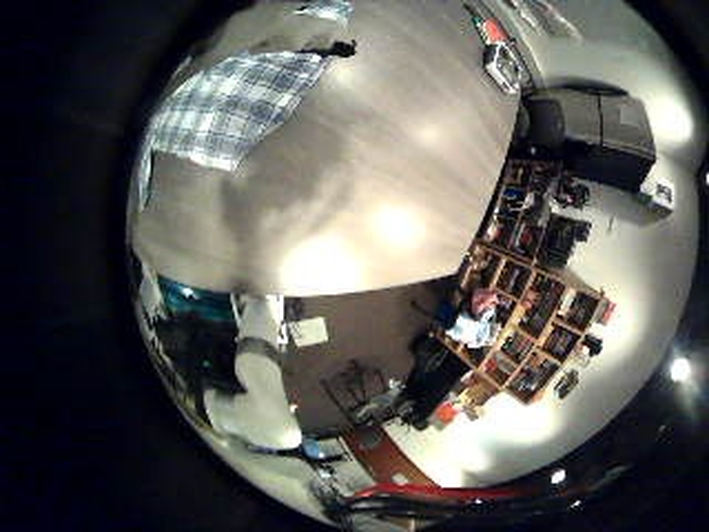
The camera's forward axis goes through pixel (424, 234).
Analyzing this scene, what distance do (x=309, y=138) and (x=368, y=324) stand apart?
5.202 ft

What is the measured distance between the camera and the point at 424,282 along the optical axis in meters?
1.697

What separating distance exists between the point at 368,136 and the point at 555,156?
2.046 metres

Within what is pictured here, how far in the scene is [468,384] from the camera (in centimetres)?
162.0

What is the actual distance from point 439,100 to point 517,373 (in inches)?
94.76

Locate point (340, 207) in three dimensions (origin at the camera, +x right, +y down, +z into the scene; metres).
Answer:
(-0.151, -0.048, 0.274)

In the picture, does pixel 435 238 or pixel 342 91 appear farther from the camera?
pixel 435 238

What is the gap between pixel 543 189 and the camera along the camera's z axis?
175.8 centimetres

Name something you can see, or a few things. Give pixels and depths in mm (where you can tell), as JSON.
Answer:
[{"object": "shelf", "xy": [521, 244], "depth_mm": 1810}, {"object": "table", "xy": [377, 178], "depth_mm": 301}, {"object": "dark box", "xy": [588, 123]}]

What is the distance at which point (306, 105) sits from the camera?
18.1 cm

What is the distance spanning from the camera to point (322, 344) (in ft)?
3.708

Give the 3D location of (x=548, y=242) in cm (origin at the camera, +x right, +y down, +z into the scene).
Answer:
(134.4, 9.2, 155.3)

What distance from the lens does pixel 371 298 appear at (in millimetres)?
1331

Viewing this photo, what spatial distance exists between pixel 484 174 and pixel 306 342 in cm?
168.8

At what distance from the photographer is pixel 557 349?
46.96 inches

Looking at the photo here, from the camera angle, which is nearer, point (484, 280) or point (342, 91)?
point (342, 91)

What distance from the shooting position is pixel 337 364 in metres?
1.276

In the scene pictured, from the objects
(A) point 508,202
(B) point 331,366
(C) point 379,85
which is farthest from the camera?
(A) point 508,202
